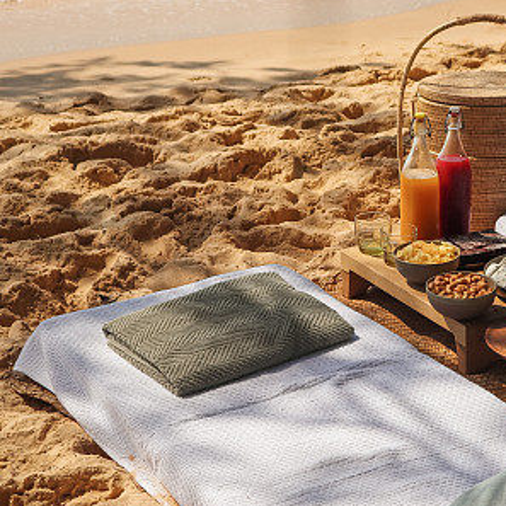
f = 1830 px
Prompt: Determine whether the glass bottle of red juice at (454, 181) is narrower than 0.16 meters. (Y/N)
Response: Y.

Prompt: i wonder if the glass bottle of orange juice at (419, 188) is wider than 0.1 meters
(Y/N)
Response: N.

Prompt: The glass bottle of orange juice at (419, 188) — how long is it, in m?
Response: 0.2 meters.

